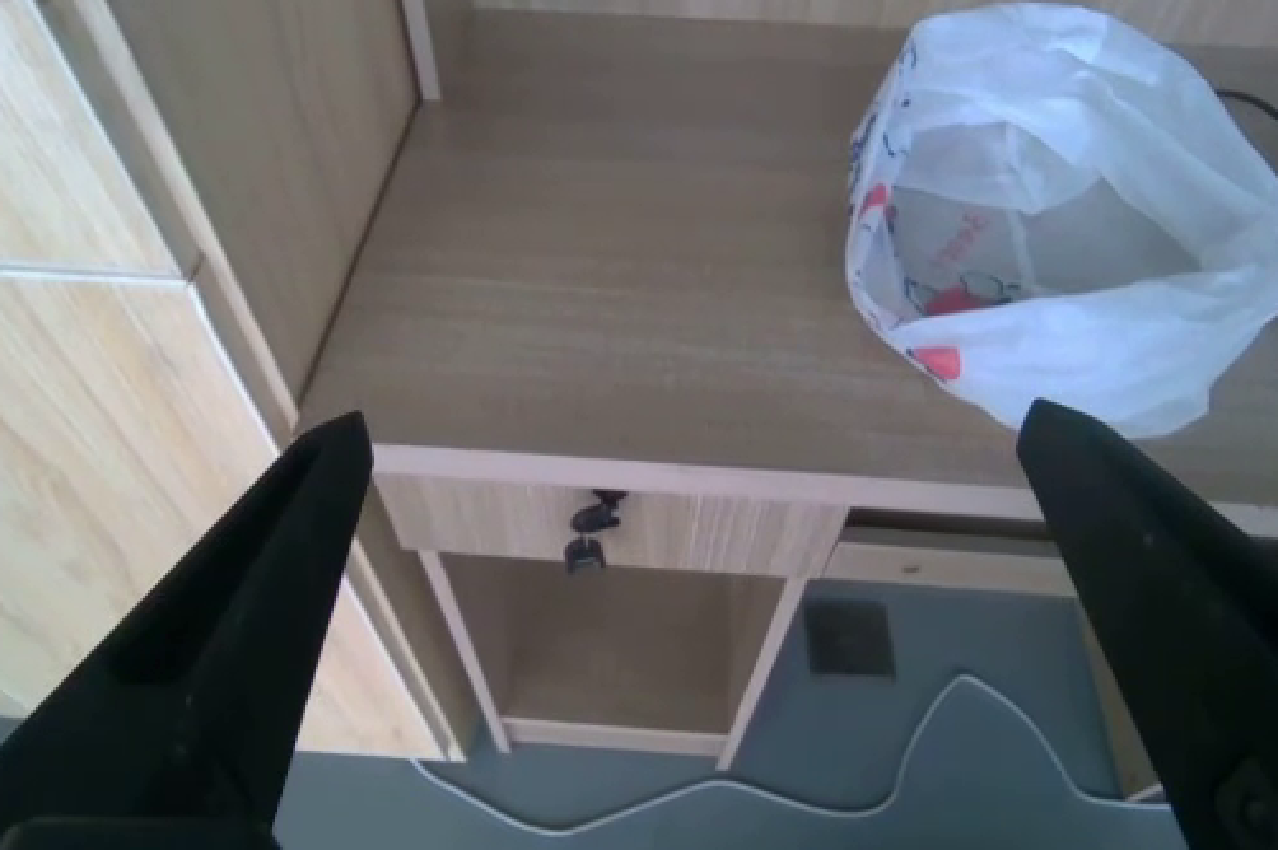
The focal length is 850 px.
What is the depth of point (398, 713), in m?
0.853
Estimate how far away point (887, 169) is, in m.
0.505
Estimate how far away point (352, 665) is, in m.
0.748
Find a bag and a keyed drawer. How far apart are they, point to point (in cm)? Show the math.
Bag: pixel (1062, 215), depth ≈ 56.9 cm
Keyed drawer: pixel (602, 528), depth ≈ 49.8 cm
Difference across the image ≈ 37.7 cm
Depth difference = 56.9 - 49.8 = 7.1 cm
Total distance = √(difference across the image² + depth difference²) = √(37.7² + 7.1²) = 38.4 cm
